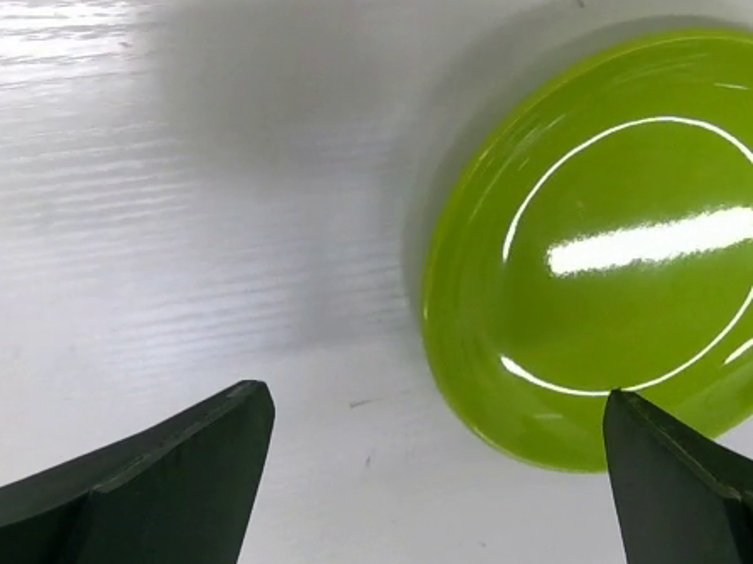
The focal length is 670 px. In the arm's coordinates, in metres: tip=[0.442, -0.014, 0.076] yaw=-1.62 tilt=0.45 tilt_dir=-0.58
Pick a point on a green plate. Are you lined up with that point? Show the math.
Green plate: at (655, 230)
Where the gripper would land: (390, 282)
Error right in the image ≈ 0.086 m
Error up in the image ≈ 0.011 m
Image right, in the arm's axes = (cos(yaw), sin(yaw)) = (cos(-1.62), sin(-1.62)) = (-0.049, -0.999)
Image up, in the arm's axes = (-sin(yaw), cos(yaw)) = (0.999, -0.049)
Move = error right * image right + error up * image up = 0.086 * (-0.049, -0.999) + 0.011 * (0.999, -0.049) = (0.007, -0.086) m
Target = tip + move = (0.442, -0.014) + (0.007, -0.086) = (0.449, -0.100) m
Length of the move = sqrt(0.007^2 + (-0.086)^2) = 0.086 m
Lined up (within 0.02 m)? 0.086 >= 0.02, so no
